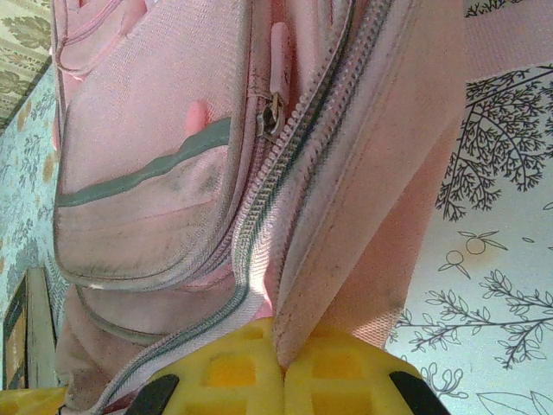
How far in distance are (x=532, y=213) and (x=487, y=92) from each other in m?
0.050

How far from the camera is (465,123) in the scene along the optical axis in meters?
0.137

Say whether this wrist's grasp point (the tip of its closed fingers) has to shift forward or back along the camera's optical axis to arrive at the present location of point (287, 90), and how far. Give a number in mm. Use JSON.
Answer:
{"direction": "forward", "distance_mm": 25}

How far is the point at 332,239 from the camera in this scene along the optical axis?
0.079m

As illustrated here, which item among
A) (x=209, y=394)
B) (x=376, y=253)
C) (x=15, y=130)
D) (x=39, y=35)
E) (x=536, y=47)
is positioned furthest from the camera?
(x=15, y=130)

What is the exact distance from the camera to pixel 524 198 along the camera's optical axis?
12.3 cm

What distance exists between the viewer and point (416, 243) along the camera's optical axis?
111 mm

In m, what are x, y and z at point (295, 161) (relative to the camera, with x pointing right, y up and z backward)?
(0.004, 0.011, -0.084)

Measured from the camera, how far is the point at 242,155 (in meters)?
0.121

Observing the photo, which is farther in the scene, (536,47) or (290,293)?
(536,47)

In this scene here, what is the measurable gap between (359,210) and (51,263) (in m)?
0.461

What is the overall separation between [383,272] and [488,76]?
0.305 feet

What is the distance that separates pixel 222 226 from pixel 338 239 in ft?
0.196

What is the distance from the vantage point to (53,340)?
386 mm

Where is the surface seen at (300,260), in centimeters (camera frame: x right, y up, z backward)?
(0.5, -1.2, -7.7)

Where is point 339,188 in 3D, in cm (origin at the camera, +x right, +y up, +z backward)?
(1.4, 0.4, -7.7)

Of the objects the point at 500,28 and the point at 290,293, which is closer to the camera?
the point at 290,293

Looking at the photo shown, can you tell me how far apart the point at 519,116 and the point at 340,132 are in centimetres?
9.1

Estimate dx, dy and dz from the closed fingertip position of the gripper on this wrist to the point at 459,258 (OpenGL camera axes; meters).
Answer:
(0.071, 0.015, -0.041)

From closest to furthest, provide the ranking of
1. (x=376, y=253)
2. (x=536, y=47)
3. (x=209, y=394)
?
(x=209, y=394) < (x=376, y=253) < (x=536, y=47)

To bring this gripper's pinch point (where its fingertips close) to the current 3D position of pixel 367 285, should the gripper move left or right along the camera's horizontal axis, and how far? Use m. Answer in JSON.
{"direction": "right", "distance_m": 0.026}

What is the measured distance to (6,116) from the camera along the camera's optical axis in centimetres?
62.0

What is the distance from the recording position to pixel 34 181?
1.594 ft

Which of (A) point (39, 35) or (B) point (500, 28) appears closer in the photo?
(B) point (500, 28)

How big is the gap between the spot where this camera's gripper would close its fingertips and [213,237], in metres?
0.050

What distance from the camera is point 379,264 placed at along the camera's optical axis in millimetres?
104
